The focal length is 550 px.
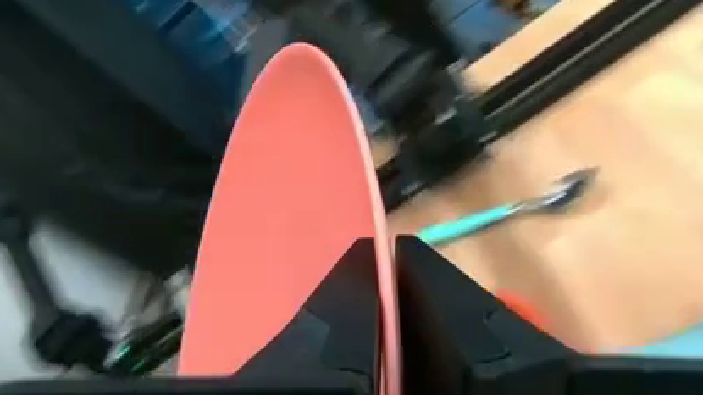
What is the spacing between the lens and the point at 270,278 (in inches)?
6.27

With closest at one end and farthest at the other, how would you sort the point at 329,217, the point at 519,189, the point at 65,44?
the point at 329,217, the point at 519,189, the point at 65,44

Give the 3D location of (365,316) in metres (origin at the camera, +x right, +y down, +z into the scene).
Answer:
(0.002, 0.015, 0.072)

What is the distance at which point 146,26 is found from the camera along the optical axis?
3.280 metres

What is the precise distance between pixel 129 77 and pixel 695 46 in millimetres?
2703

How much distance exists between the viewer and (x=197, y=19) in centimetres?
353.4

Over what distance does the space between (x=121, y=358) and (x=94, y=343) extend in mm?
51

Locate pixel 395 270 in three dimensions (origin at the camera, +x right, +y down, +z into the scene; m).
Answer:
(0.007, 0.012, 0.093)

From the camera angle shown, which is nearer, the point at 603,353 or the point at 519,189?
the point at 603,353

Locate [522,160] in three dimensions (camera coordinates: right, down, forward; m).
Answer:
(0.185, -0.041, 0.603)

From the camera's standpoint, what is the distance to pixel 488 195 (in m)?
0.602

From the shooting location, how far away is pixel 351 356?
62 millimetres

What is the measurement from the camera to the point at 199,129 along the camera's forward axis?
3053 mm

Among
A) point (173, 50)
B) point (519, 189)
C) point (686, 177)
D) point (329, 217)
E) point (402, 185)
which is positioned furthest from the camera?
point (173, 50)

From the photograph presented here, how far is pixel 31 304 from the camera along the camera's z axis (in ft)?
2.584

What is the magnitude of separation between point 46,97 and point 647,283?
9.363 ft

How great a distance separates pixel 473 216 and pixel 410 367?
20.18 inches

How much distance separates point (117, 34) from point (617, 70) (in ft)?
9.489

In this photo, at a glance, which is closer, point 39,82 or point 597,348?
point 597,348

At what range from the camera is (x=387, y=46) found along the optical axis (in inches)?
23.51

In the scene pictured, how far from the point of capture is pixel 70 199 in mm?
640

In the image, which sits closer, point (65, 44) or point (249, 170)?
point (249, 170)

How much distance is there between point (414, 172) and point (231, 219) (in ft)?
1.697
